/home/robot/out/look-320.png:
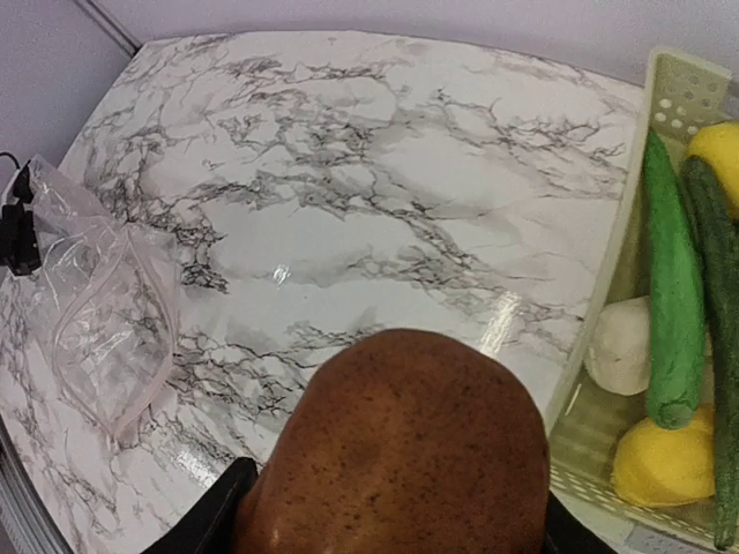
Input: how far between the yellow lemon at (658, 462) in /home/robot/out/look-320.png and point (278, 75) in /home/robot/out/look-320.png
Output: 19.3 inches
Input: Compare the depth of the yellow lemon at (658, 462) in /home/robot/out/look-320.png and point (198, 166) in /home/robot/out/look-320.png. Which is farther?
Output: Point (198, 166) in /home/robot/out/look-320.png
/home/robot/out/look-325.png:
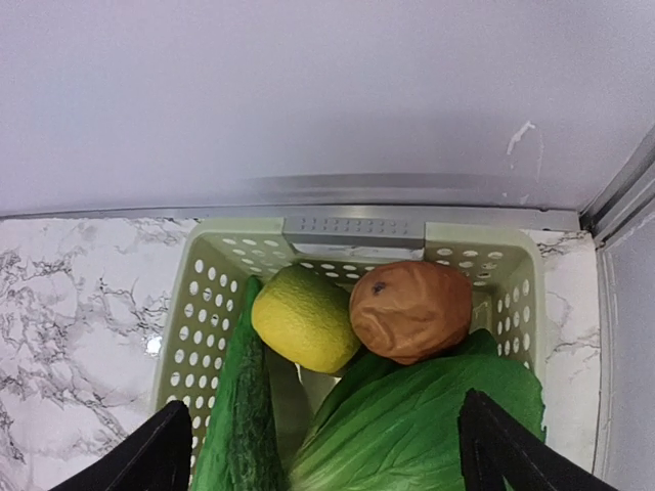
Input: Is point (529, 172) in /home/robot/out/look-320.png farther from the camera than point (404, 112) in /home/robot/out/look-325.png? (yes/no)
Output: Yes
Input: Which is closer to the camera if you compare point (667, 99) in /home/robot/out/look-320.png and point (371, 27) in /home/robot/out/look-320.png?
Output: Point (667, 99) in /home/robot/out/look-320.png
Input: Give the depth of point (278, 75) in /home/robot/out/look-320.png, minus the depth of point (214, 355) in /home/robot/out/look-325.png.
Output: 7.2 inches
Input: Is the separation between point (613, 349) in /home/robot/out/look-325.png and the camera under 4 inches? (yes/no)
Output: No
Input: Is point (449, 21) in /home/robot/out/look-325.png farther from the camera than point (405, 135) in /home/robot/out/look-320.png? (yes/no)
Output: No
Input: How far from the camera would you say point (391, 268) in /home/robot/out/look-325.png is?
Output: 6.8 inches
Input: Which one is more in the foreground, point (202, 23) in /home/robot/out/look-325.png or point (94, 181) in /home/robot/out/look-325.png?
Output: Point (202, 23) in /home/robot/out/look-325.png
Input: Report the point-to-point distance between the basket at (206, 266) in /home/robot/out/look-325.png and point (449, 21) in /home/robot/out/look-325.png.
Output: 7.9 inches
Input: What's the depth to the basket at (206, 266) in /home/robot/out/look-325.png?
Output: 8.8 inches
